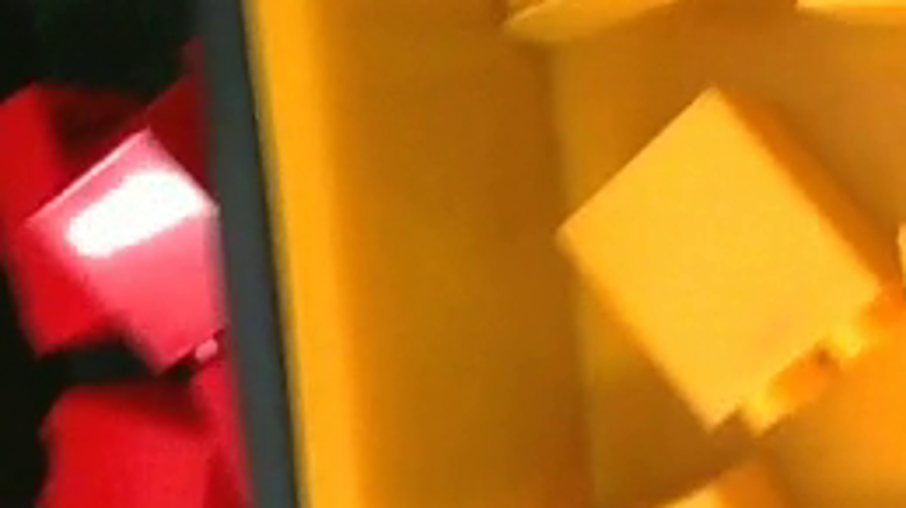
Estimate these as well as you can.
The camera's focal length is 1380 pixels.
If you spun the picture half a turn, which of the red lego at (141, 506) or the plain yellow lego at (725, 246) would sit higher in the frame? The red lego
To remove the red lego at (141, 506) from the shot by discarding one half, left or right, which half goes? Left
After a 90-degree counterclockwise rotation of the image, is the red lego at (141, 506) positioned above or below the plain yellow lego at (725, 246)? Below
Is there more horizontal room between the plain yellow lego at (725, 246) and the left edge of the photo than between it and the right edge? Yes
